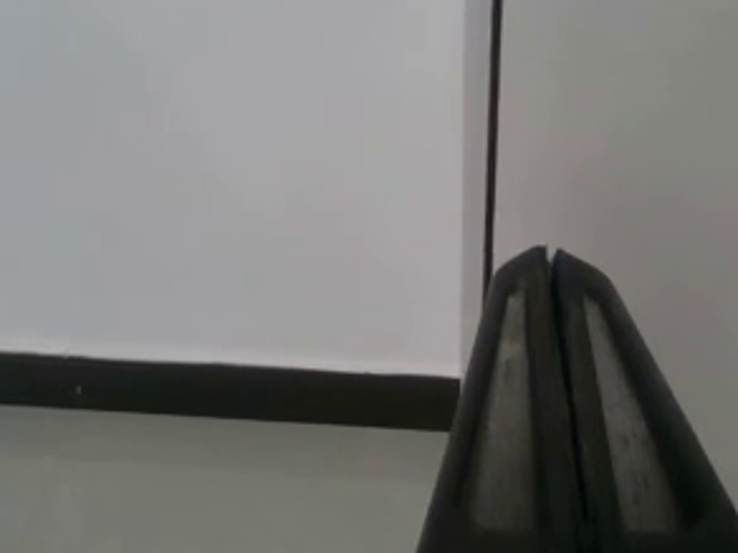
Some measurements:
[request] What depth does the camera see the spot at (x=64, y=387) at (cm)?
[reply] about 74.2cm
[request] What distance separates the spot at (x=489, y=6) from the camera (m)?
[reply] about 0.245m
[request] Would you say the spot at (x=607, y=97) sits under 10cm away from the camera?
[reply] no
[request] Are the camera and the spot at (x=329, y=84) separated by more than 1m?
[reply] no
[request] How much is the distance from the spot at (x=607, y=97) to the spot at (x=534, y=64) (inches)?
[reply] about 1.0in
